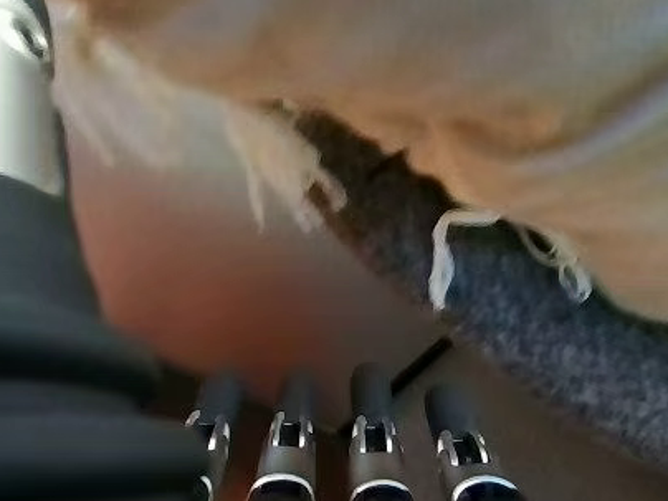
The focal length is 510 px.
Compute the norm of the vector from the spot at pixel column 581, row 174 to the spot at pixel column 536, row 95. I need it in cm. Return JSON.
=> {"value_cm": 3.2}
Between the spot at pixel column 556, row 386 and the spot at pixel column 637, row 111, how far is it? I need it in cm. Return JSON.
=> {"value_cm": 13.1}
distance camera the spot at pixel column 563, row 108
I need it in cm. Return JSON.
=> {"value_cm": 14.4}
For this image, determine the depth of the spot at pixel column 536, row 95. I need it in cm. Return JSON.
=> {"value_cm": 14.1}
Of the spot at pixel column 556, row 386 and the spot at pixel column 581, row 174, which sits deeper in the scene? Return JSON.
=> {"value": "spot at pixel column 556, row 386"}
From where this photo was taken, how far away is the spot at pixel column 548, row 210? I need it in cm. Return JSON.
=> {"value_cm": 18.0}
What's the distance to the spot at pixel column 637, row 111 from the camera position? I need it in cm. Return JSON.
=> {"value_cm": 14.0}
